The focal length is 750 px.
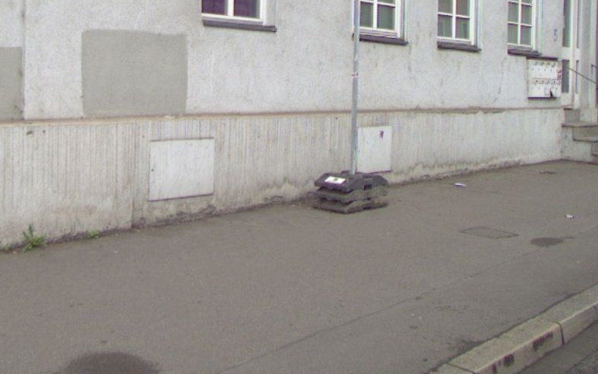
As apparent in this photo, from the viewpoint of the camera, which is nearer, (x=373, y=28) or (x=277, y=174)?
(x=277, y=174)

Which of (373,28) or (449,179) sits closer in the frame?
(373,28)

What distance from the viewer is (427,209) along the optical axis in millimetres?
8332

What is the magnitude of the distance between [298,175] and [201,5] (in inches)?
84.9

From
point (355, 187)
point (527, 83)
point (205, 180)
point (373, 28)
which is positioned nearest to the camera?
point (205, 180)

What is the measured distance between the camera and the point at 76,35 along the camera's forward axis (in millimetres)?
6000

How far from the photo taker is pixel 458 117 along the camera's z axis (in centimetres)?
1093

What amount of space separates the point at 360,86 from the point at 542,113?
4776 mm

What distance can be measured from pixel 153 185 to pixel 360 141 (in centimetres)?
320

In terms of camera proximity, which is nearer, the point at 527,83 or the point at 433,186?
the point at 433,186

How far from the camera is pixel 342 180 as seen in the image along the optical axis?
794 centimetres

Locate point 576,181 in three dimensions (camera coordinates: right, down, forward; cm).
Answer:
(354, -13, 1093)

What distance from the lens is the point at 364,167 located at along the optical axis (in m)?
9.23

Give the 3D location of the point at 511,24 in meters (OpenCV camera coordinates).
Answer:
(3.16, -2.41, 12.14)

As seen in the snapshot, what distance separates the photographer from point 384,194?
330 inches

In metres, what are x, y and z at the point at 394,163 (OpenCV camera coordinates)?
(1.13, -0.30, 9.74)

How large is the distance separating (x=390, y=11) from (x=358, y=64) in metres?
2.06

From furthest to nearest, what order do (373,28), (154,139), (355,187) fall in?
(373,28)
(355,187)
(154,139)

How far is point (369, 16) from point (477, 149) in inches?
118

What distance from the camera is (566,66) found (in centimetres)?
1352

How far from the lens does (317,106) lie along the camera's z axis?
862 centimetres

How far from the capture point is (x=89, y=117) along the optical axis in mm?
6107

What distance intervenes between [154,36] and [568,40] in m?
9.46
